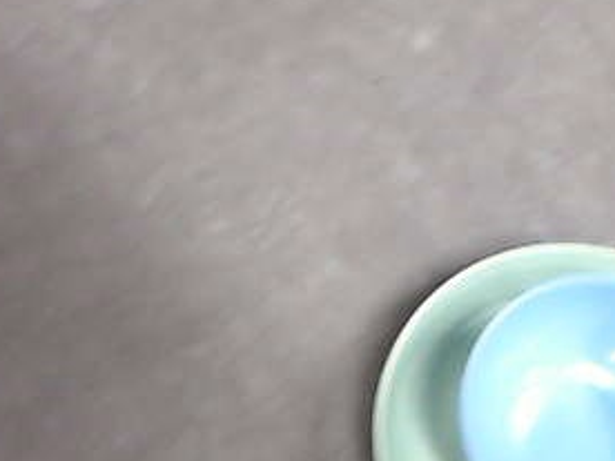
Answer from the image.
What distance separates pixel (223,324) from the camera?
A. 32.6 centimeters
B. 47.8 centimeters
B
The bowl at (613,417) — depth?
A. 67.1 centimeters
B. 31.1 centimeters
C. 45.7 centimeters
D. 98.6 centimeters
C
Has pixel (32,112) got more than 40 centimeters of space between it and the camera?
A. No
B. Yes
B
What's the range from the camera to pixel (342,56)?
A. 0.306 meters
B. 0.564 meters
B
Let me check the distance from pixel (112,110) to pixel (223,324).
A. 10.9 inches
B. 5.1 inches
B
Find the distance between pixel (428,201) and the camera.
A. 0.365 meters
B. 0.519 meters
B
